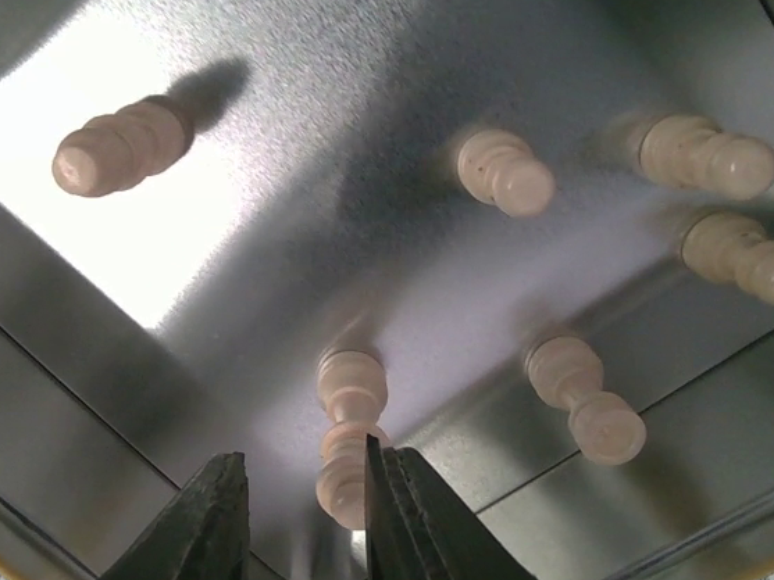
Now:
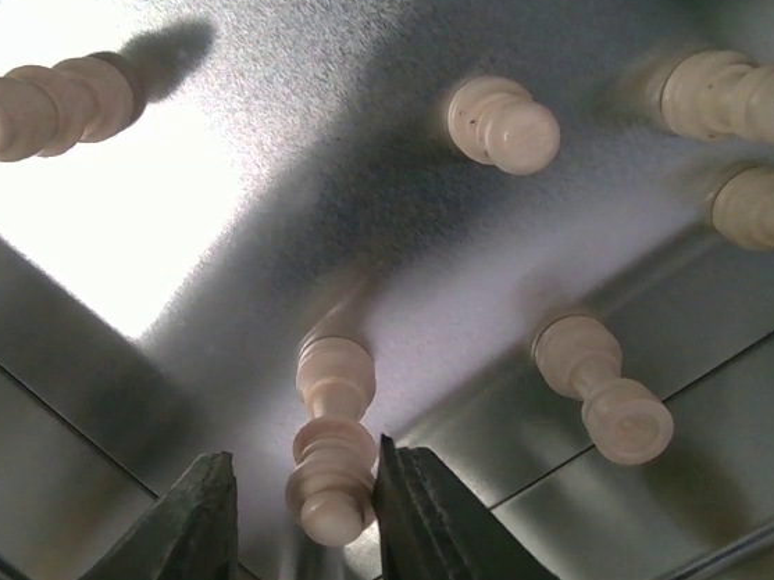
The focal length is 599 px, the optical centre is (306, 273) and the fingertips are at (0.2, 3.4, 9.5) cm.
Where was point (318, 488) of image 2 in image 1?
[343, 482]
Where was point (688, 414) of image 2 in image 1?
[661, 423]
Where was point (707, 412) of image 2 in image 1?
[678, 422]
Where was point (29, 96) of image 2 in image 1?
[114, 144]
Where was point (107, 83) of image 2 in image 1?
[165, 126]
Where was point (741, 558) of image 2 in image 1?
[699, 547]
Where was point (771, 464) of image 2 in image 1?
[729, 466]
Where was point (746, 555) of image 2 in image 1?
[704, 545]
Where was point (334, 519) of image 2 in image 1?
[354, 511]
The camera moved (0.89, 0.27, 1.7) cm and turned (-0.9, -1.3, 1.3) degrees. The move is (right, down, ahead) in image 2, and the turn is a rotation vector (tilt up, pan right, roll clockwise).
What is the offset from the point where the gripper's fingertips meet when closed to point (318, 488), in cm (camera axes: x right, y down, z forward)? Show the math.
Match in image 1: (343, 482)
Lens distortion: small
With the camera's turn undone = (343, 482) rotated by (0.9, 1.3, -1.3) degrees = (361, 471)
Parallax in x = 361 − 318 = 43 px
Pixels from centre = 361 − 306 = 55 px
Depth = (focal length × move right − pixels from centre × move ahead) ÷ parallax = (599 × 0.89 − 55 × 1.7) ÷ 43 = (533.11 − 93.5) ÷ 43 = 439.61 ÷ 43 = 10.2 cm
Right of the camera = (x − centre x) × depth ÷ focal length = (318 − 306) × 10.2 ÷ 599 = 0.2 cm
Down from the camera = (y − centre y) × depth ÷ focal length = (488 − 273) × 10.2 ÷ 599 = 3.7 cm
From the fingertips = (right, down, depth) − fingertips = (0.2, 3.7, 10.2) − (0.2, 3.4, 9.5) = (0.0, 0.3, 0.7) cm
Between the fingers? yes
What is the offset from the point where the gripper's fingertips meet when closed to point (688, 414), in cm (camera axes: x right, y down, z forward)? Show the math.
Match in image 1: (661, 423)
Lens distortion: small
With the camera's turn undone = (661, 423) rotated by (0.9, 1.3, -1.3) degrees = (682, 407)
Parallax in y = 407 − 414 = -7 px, too small to triangulate
Estimated depth ≈ 13.2 cm
Right of the camera = (x − centre x) × depth ÷ focal length = (688 − 306) × 13.2 ÷ 599 = 8.4 cm
Down from the camera = (y − centre y) × depth ÷ focal length = (414 − 273) × 13.2 ÷ 599 = 3.1 cm
From the fingertips = (right, down, depth) − fingertips = (8.4, 3.1, 13.2) − (0.2, 3.4, 9.5) = (8.2, -0.3, 3.7) cm
Between the fingers? no
